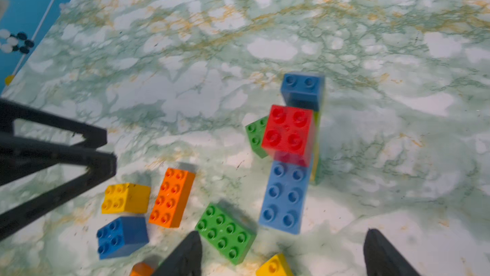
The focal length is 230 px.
If a flashlight at the small green brick at pixel (227,236) were aimed straight at the small blue brick at pixel (123,234), which way across the photo would its beam point, right or left? Answer: left
Which side of the small green brick at pixel (227,236), right or left from the camera's view, can a gripper come in from sideways with no risk of bumping the small blue brick at pixel (123,234)? Answer: right
